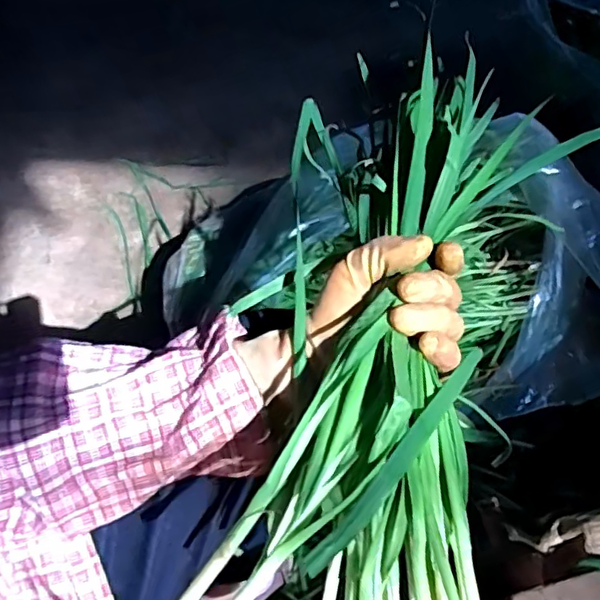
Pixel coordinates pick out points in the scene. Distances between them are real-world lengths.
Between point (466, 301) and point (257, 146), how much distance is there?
2.152 ft

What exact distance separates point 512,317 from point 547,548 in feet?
0.919

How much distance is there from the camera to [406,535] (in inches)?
10.89

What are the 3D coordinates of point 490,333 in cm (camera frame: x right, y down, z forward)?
(23.0, 4.0, 66.7)

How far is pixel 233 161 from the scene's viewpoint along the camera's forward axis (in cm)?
116.3

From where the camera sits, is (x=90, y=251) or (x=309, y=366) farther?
(x=90, y=251)

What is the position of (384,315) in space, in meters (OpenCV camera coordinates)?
(0.050, 0.009, 0.332)

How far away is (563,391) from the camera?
692 mm

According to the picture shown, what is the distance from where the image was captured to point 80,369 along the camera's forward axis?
1.203 feet

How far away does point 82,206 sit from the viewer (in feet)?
3.670

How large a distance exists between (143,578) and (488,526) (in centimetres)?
29.8

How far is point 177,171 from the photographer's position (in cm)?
115.9

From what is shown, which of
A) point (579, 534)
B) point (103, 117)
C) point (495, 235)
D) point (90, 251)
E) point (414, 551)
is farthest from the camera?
point (103, 117)

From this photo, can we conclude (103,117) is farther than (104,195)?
Yes

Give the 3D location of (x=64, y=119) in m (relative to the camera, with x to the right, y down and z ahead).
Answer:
(-0.469, -0.368, 1.258)

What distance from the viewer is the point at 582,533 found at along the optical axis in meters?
0.427

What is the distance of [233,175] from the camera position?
1.134 metres

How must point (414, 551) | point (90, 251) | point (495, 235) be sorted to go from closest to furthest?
point (414, 551)
point (495, 235)
point (90, 251)

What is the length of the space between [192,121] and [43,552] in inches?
38.92

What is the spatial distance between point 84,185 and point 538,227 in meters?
0.836

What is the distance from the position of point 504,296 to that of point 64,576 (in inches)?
19.61

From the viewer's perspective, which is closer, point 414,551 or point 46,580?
point 414,551

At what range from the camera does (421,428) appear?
0.289m
